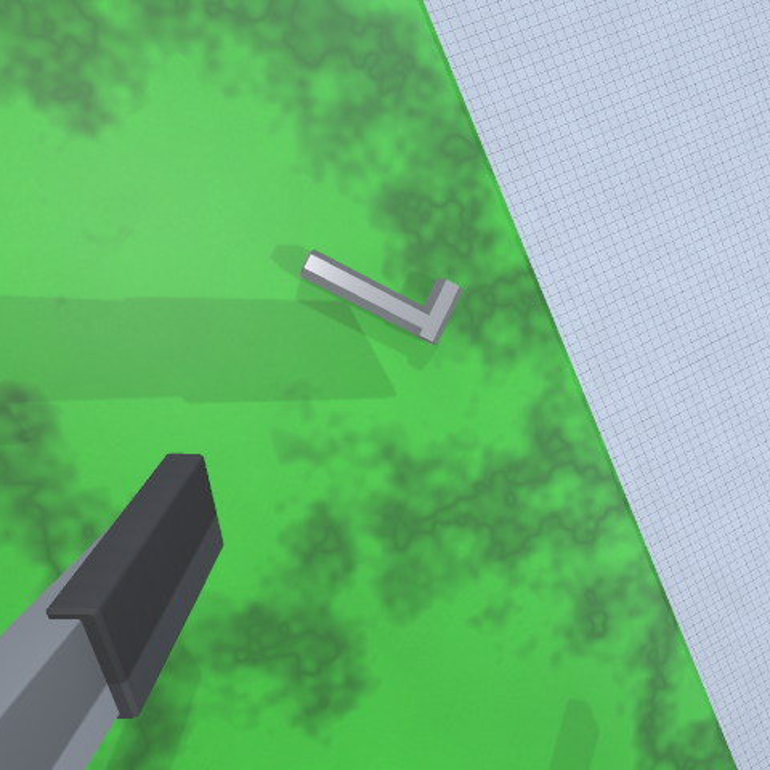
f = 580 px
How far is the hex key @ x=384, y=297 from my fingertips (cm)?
It measures 5.6 centimetres.
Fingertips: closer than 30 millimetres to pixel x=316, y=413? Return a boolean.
False
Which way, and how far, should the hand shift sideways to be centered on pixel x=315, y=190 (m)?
I'd say 0.040 metres left.
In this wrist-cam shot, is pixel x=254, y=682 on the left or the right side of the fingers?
Pixel x=254, y=682? left.
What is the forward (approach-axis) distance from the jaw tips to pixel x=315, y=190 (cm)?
Looks like 5.9 centimetres.
